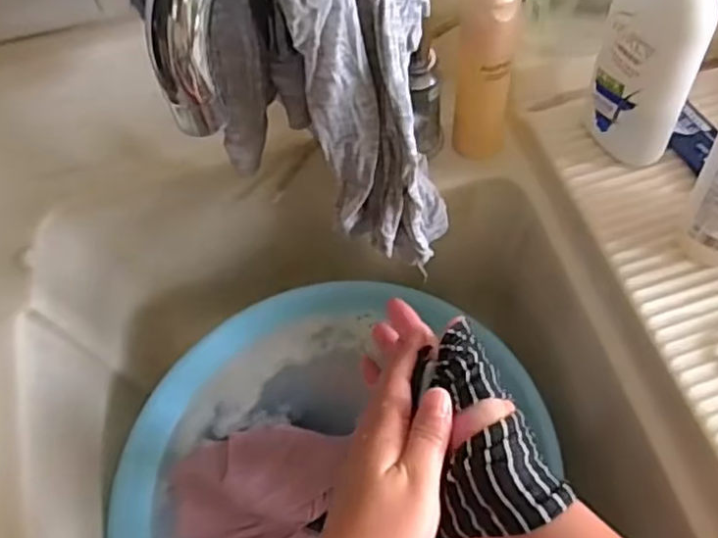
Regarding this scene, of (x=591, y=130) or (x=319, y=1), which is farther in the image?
(x=591, y=130)

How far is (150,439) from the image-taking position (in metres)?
0.58

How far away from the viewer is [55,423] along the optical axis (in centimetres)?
54.4

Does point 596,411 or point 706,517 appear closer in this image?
point 706,517

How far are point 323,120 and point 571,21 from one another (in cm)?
29.1

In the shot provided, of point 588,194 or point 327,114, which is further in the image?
point 588,194

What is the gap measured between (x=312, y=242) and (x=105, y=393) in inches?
8.91

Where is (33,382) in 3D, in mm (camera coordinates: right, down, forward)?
(-233, 81, 533)

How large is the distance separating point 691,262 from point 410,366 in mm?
232

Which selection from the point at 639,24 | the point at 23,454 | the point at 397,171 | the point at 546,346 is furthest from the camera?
the point at 546,346

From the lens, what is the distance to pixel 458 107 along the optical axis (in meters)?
0.54

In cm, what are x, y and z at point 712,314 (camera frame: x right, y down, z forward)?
(24.1, 3.0, 44.7)

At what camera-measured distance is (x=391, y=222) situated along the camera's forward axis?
418 mm

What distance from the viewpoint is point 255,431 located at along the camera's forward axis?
584 mm

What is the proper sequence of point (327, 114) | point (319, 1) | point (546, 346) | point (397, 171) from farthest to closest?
point (546, 346)
point (397, 171)
point (327, 114)
point (319, 1)

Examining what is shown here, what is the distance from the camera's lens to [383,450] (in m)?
0.35

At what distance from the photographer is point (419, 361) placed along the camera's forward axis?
0.40 meters

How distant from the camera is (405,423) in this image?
1.196ft

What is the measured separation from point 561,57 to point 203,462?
43.7 cm

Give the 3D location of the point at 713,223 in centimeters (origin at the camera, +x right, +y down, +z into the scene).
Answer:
(23.4, -3.0, 43.2)

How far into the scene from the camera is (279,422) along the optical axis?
23.49 inches

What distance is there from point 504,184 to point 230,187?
9.61 inches

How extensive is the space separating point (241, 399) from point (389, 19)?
0.40m
